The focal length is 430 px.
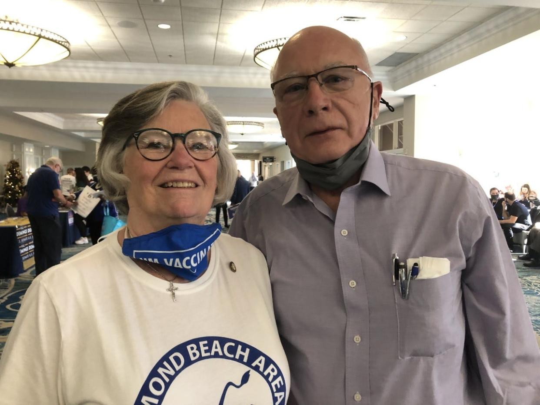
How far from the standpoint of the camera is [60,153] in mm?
22016

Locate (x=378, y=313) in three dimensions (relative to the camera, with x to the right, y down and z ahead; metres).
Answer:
(0.32, 0.33, 1.26)

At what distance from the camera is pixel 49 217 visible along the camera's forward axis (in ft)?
18.8

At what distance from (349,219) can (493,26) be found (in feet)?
21.6

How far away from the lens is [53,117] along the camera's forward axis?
574 inches

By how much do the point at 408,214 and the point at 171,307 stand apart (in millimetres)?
758

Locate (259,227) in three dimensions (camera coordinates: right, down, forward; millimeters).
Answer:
(-38, 90, 1514)

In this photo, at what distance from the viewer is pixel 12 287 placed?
5617 mm

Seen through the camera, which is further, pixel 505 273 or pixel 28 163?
pixel 28 163

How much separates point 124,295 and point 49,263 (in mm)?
5389

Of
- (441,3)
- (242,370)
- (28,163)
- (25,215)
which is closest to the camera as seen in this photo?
(242,370)

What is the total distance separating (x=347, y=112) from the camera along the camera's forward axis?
53.4 inches

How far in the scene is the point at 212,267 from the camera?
124cm

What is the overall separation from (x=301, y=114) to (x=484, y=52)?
6644 millimetres

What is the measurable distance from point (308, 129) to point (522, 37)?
20.3 ft

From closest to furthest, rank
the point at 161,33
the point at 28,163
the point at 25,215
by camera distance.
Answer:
1. the point at 161,33
2. the point at 25,215
3. the point at 28,163

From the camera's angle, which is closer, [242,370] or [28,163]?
[242,370]

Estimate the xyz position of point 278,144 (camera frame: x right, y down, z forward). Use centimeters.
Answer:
(45, -326, 2380)

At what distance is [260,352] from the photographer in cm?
115

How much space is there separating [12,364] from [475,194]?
133 cm

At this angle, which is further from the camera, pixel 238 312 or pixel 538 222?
pixel 538 222

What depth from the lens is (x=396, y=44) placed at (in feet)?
24.3

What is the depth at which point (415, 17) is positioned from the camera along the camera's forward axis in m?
6.13
